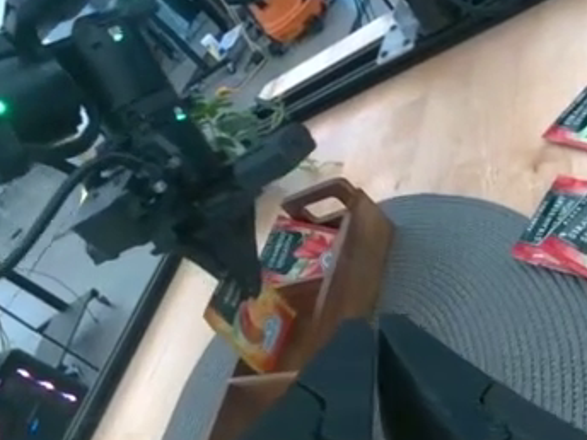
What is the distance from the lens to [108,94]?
1.094 feet

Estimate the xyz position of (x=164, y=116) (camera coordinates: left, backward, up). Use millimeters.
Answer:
(79, -345, 63)

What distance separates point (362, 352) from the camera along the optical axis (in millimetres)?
86

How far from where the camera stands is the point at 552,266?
1.037ft

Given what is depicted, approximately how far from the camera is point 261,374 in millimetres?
380

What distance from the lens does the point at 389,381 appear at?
9.0 centimetres

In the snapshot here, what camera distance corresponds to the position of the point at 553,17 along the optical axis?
1.620 ft

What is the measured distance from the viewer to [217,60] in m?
4.49

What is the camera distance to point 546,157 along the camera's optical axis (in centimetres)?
38.4

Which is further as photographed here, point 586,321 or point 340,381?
point 586,321

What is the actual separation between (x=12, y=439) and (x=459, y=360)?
2613 mm

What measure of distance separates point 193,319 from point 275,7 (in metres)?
3.78

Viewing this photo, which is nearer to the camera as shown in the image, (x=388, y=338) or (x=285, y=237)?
(x=388, y=338)

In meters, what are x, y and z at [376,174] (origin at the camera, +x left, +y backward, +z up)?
(-0.079, -0.524, 0.043)

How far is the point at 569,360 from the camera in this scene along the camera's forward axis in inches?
11.30

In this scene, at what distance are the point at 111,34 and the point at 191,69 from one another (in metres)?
4.62

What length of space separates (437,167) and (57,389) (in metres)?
2.45

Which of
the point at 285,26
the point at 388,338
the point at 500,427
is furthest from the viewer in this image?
the point at 285,26

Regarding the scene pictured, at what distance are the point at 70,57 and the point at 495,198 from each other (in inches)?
11.58

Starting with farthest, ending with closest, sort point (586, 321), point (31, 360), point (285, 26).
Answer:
point (285, 26), point (31, 360), point (586, 321)

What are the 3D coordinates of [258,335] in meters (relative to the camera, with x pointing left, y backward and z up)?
(0.024, -0.391, -0.082)

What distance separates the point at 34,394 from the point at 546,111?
2.51 m

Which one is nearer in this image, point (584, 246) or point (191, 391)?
point (584, 246)
